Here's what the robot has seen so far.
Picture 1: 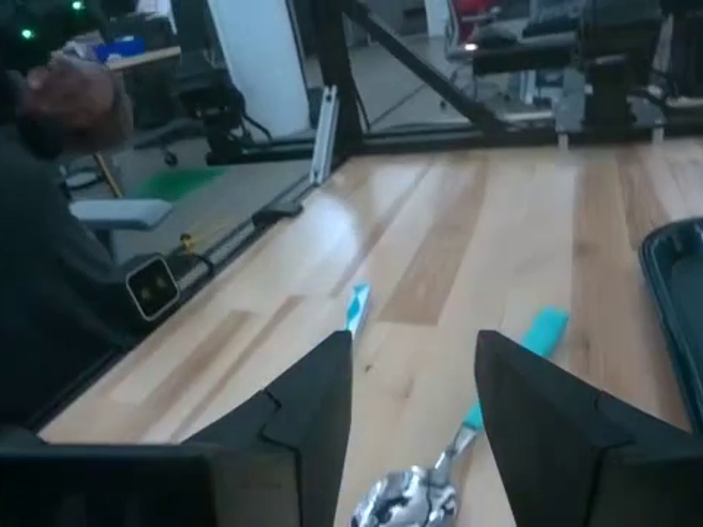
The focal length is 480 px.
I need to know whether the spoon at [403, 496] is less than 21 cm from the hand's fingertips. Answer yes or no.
Yes
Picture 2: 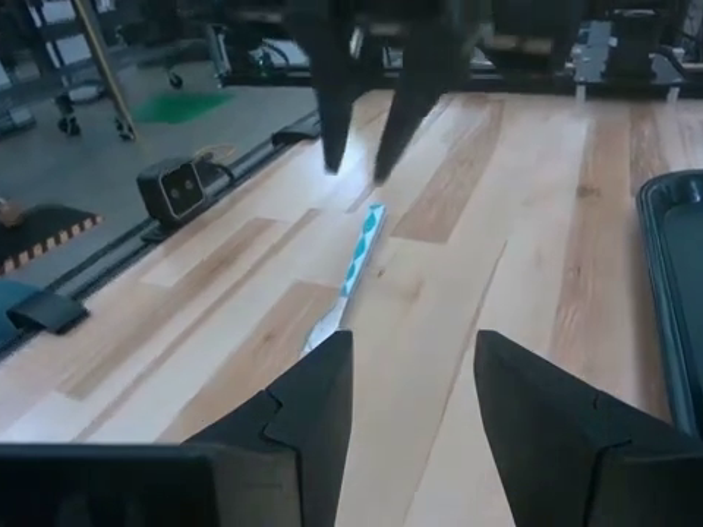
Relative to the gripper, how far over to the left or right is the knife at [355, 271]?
2.1 cm left or so.
